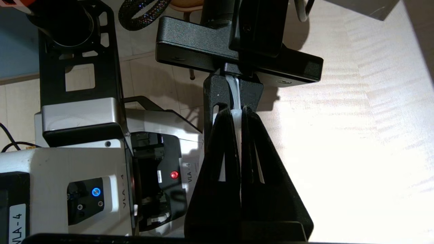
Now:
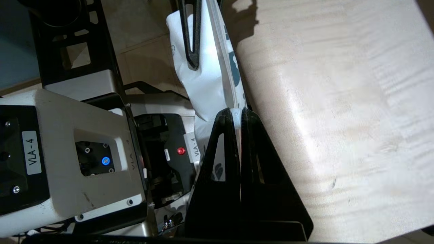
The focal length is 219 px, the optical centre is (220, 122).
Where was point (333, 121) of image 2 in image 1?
[342, 217]
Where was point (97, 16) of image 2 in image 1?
[108, 39]
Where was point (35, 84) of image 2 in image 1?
[33, 79]
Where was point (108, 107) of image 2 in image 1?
[106, 137]
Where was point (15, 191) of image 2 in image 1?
out of view
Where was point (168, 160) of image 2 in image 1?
[159, 182]
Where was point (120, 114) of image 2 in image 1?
[118, 146]
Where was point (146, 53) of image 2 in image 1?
[151, 63]
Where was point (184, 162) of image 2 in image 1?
[176, 187]
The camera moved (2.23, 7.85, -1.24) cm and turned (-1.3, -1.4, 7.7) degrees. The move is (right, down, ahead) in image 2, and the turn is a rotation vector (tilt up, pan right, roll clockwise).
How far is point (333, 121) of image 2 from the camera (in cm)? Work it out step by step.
In image 1: (342, 217)
Lens distortion: small
Corrected for the turn = (342, 217) rotated by (1.3, 1.4, -7.7) degrees = (359, 195)
Parallax in y = 195 − 121 = 74 px
Pixels from centre = 195 − 122 = 73 px
Depth = (focal length × move down − pixels from centre × move ahead) ÷ parallax = (219 × 7.85 − 73 × (-1.24)) ÷ 74 = (1719.15 − (-90.52)) ÷ 74 = 1809.67 ÷ 74 = 24.5 cm
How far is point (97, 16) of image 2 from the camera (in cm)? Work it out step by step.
In image 1: (108, 39)
Lens distortion: small
Corrected for the turn = (108, 39) rotated by (1.3, 1.4, -7.7) degrees = (103, 50)
Parallax in y = 50 − 16 = 34 px
Pixels from centre = 50 − 122 = -72 px
Depth = (focal length × move down − pixels from centre × move ahead) ÷ parallax = (219 × 7.85 − (-72) × (-1.24)) ÷ 34 = (1719.15 − 89.28) ÷ 34 = 1629.87 ÷ 34 = 47.9 cm
